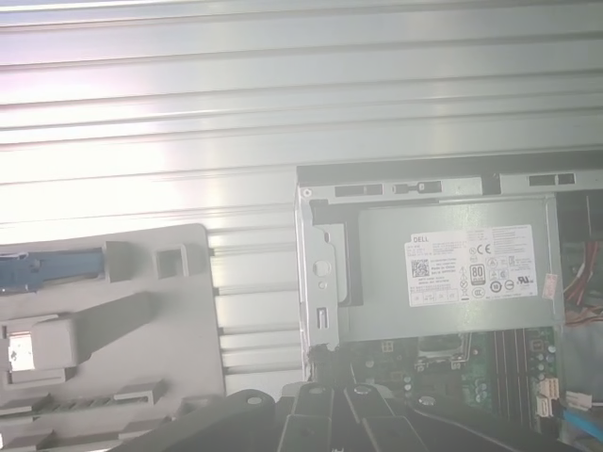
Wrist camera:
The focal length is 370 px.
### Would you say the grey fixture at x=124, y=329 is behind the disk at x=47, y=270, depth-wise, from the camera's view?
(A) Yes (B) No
(A) Yes

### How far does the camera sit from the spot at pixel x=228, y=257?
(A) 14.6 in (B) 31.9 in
(A) 14.6 in

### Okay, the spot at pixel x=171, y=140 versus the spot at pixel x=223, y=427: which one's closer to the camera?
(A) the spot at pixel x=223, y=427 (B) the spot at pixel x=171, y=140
(A) the spot at pixel x=223, y=427

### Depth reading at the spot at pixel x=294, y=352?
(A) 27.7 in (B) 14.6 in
(B) 14.6 in

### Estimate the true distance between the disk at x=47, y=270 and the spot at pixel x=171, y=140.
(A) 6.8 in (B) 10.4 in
(A) 6.8 in

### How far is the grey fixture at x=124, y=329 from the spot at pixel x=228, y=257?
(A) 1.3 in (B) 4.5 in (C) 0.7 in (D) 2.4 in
(B) 4.5 in

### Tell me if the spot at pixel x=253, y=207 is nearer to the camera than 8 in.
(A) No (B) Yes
(A) No

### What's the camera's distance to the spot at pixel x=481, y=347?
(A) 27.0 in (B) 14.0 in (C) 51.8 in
(B) 14.0 in

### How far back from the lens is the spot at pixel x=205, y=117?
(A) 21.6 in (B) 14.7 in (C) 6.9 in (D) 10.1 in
(B) 14.7 in

